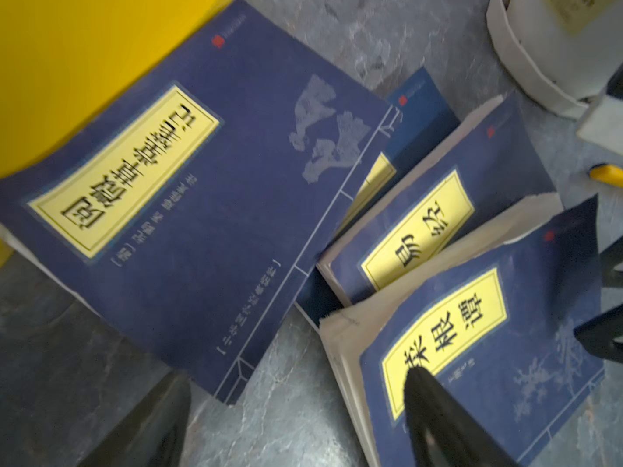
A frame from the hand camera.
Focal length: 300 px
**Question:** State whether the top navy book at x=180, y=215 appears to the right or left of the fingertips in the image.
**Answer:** left

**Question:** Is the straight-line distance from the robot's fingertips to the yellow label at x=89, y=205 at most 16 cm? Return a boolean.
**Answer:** true

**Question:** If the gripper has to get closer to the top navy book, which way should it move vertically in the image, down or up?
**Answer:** up

